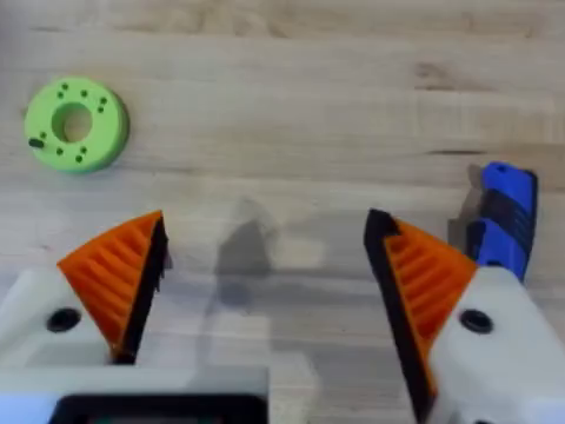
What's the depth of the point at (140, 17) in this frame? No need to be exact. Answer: approx. 40 centimeters
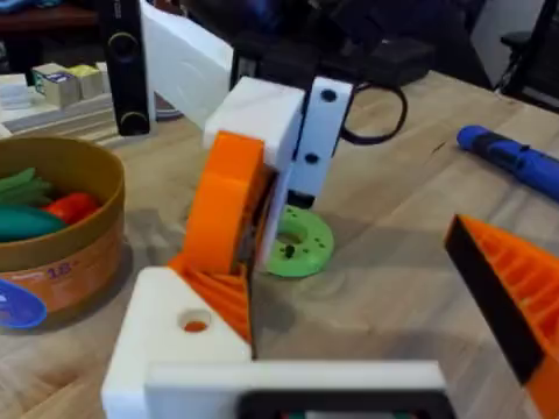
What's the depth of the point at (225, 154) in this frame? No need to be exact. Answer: approx. 15 centimeters
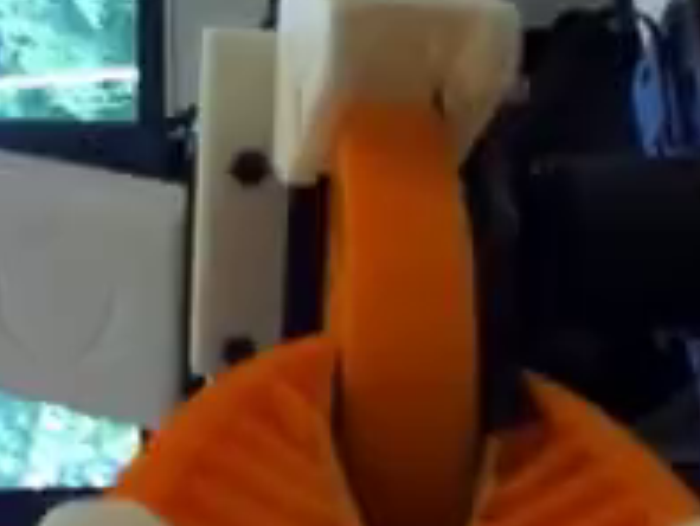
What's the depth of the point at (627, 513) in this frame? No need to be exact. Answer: approx. 17 centimeters
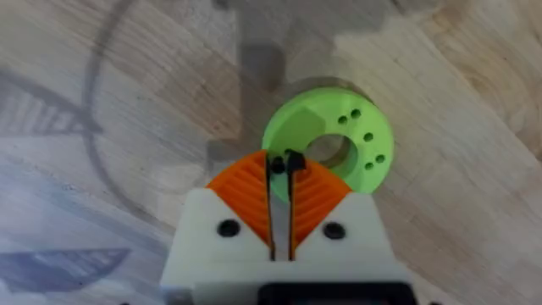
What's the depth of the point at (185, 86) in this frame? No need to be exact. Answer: approx. 19 centimeters
